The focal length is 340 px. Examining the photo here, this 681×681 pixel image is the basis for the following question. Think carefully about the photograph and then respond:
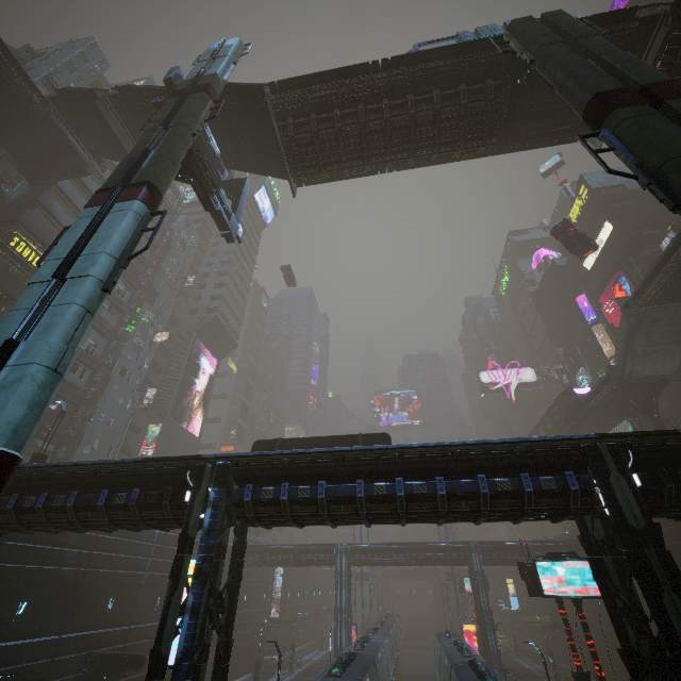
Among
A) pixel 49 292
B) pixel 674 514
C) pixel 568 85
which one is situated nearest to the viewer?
pixel 49 292

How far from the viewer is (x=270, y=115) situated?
1838 cm

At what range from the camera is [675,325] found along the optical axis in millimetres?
28109

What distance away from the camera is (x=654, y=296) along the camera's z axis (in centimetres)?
2588

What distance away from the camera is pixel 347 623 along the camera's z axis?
3297 cm

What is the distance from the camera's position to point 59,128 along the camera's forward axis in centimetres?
2762

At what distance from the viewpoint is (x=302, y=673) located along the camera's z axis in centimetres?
4056

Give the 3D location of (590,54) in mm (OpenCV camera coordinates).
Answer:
(8278, -9479, 11297)

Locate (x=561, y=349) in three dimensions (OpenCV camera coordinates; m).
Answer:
(46.04, 1.89, 71.00)

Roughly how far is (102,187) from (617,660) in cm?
5546

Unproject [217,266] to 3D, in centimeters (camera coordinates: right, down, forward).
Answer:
(-2342, -1409, 6488)

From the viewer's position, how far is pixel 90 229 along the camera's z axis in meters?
10.0

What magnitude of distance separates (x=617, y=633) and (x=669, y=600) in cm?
285

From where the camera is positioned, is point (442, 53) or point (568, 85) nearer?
point (568, 85)

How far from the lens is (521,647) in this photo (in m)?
59.0

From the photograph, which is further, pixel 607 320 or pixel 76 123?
pixel 607 320

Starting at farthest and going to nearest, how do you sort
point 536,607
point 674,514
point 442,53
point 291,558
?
point 536,607
point 291,558
point 442,53
point 674,514

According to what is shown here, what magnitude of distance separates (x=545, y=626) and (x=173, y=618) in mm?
60833

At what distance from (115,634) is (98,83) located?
5749cm

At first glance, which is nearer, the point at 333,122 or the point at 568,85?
the point at 568,85

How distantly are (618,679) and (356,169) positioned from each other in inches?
2099

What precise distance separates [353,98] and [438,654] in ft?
140

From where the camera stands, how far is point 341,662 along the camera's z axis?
1653cm
